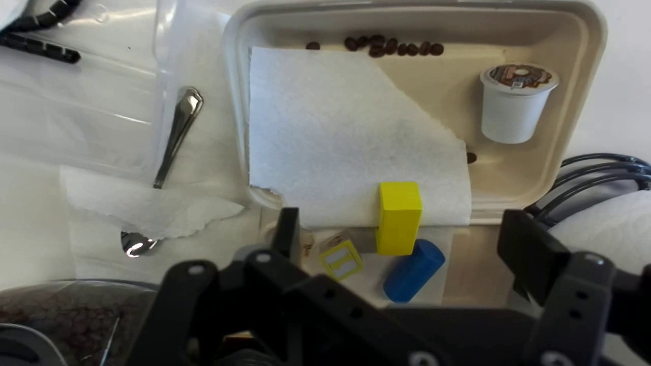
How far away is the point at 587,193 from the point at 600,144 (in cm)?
4.4

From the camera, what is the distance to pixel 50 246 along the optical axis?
1.198 feet

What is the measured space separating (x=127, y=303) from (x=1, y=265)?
0.540ft

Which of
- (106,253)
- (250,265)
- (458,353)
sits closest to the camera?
(458,353)

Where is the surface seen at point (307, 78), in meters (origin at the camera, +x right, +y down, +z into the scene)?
(-0.015, -0.079, 0.276)

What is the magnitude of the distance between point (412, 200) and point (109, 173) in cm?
25.7

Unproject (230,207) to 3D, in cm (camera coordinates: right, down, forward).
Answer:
(-8.8, 2.1, 33.5)

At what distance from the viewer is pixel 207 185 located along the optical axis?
33.1cm

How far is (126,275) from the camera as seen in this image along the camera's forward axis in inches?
14.93

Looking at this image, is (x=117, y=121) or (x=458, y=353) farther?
(x=117, y=121)

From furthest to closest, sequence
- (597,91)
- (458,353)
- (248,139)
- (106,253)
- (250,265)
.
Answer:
(106,253)
(597,91)
(248,139)
(250,265)
(458,353)

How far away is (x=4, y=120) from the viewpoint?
0.999 feet

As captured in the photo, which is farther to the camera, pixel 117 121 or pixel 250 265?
pixel 117 121

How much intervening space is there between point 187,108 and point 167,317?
0.243 metres

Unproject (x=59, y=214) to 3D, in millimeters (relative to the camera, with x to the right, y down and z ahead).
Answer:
(-250, 28, 348)

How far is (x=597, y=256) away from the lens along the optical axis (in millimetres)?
115

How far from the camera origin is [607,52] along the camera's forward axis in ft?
0.937

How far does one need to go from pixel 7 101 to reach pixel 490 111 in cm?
37.4

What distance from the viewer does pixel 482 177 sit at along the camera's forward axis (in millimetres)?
314

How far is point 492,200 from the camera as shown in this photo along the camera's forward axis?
30.1cm

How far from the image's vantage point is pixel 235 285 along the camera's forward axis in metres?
0.111

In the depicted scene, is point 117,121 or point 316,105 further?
point 117,121

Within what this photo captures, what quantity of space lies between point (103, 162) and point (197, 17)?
0.149m
